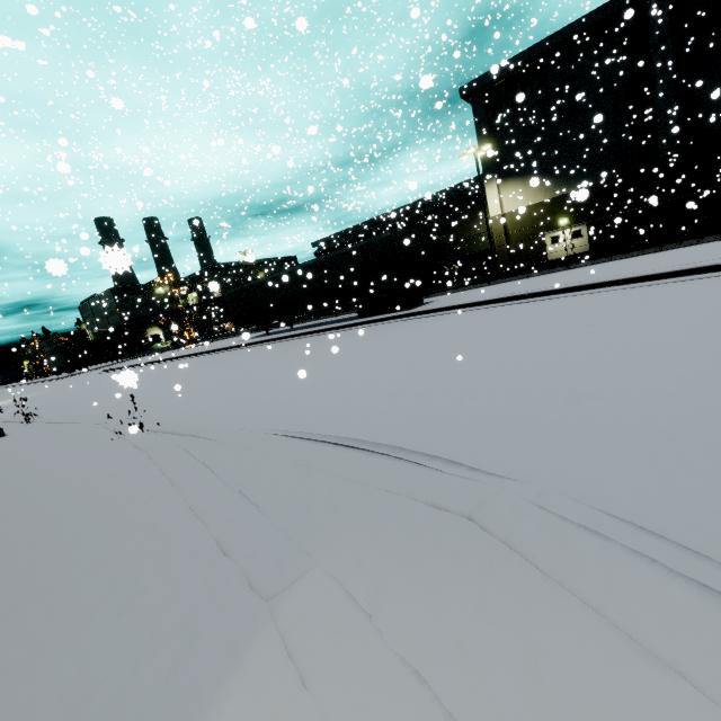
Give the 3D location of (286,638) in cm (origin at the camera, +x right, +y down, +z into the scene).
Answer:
(-32, 119, 154)

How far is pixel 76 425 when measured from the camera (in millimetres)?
8383

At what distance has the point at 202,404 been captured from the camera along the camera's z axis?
8.45m

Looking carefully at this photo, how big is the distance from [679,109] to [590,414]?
107 ft

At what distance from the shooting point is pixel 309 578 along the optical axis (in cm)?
184

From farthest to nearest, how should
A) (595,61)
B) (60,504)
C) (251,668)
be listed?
(595,61), (60,504), (251,668)

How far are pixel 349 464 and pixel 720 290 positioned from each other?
840 cm

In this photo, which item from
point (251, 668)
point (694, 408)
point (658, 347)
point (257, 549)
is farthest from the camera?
point (658, 347)

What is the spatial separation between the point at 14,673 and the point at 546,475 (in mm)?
3250

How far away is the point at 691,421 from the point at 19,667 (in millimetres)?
4561

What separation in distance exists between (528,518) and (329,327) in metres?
17.1

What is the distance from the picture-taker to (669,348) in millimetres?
4570

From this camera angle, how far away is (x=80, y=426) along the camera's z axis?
8.09 metres

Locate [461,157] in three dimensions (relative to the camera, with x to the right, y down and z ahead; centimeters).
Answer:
(804, -1622, 2875)

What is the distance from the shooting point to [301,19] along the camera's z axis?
5.25 meters

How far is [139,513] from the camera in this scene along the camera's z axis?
10.2ft

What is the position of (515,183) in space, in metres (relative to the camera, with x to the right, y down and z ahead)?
(13.15, -15.07, 30.61)

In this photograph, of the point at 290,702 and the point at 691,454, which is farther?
the point at 691,454

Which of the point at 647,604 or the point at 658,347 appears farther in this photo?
the point at 658,347

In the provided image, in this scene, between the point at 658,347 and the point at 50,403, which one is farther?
the point at 50,403

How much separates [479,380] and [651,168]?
30.9m

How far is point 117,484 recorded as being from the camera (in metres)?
3.86

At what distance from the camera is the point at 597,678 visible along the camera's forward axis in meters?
1.15
